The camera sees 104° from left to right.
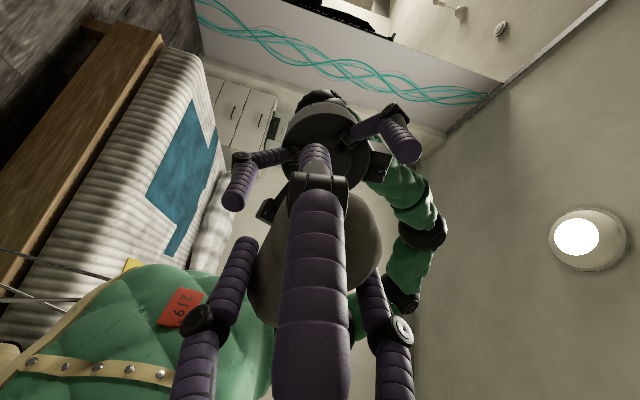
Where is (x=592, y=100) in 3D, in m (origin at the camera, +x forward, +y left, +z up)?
(1.367, -1.498, 0.547)

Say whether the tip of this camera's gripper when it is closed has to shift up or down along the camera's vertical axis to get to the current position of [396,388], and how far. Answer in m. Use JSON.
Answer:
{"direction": "down", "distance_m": 0.047}

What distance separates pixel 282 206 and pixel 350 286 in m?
0.047

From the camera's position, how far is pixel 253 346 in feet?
1.233

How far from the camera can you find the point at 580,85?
1.445m

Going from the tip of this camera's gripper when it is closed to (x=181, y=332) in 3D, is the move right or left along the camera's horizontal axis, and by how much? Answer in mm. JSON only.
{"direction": "left", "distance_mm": 48}

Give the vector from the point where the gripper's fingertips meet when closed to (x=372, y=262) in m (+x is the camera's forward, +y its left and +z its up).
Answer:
(-0.024, -0.029, -0.009)

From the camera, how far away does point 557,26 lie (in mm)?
1675

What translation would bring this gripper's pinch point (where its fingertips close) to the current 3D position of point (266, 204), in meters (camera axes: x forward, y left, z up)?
(0.136, 0.051, 0.013)

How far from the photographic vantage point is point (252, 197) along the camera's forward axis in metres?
2.423

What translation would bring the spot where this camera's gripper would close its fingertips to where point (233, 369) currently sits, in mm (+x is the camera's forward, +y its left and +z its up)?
(196, 107, -205)

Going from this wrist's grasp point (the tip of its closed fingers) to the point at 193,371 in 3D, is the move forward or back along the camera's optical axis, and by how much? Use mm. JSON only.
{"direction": "back", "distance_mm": 46}

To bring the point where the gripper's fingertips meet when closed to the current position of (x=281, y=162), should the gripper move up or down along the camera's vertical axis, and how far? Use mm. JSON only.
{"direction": "up", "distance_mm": 49}

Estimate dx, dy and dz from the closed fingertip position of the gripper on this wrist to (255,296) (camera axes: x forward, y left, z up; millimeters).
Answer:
(-4, 26, -32)

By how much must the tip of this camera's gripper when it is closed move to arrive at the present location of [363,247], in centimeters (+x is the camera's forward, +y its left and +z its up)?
(-2.6, -2.5, -0.3)

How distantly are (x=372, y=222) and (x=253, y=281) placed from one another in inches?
2.62

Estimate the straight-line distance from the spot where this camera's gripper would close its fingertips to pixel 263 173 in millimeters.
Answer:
2492

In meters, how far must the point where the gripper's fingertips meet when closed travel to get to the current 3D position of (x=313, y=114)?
0.119

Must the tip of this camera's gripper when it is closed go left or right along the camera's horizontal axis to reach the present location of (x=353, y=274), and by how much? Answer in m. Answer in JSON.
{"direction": "right", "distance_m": 0.021}
